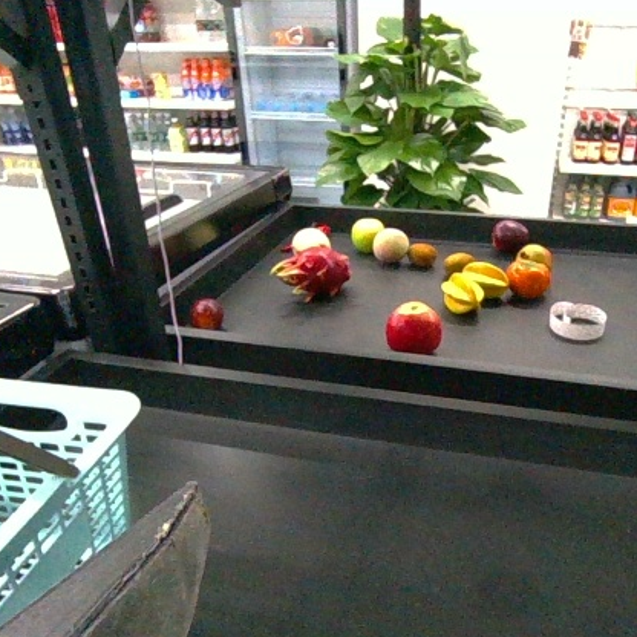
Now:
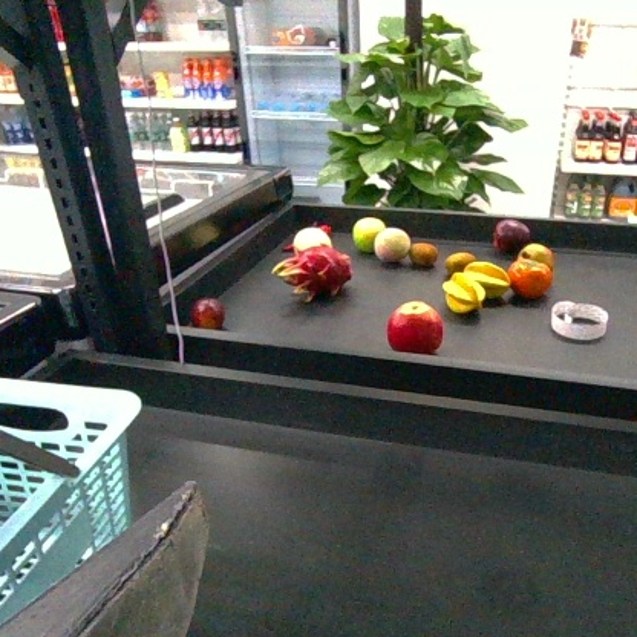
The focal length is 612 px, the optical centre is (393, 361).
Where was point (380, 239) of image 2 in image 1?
[379, 239]
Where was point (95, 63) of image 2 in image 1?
[94, 63]
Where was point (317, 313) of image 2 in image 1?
[316, 313]
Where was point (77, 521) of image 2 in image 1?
[76, 521]
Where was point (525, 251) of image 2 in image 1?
[524, 252]
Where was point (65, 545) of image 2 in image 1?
[64, 546]
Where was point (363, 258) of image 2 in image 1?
[362, 258]
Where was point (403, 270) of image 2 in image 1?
[402, 270]
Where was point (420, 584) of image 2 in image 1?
[419, 584]
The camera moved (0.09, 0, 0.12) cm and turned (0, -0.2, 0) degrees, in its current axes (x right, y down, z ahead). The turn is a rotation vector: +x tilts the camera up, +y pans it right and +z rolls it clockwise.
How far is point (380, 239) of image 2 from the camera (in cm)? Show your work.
Match in image 1: (379, 239)
Lens distortion: small
Without the rotation = (379, 239) rotated by (0, 0.2, 0) degrees = (381, 239)
Parallax in x = 381 - 380 = 1 px, too small to triangulate
Estimated depth ~ 143.1 cm
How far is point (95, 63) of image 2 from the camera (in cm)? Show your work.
Match in image 1: (94, 63)
Lens distortion: small
Without the rotation = (94, 63) rotated by (0, 0.2, 0) degrees = (97, 64)
Parallax in x = 97 - 95 = 2 px, too small to triangulate
Estimated depth ~ 75.2 cm
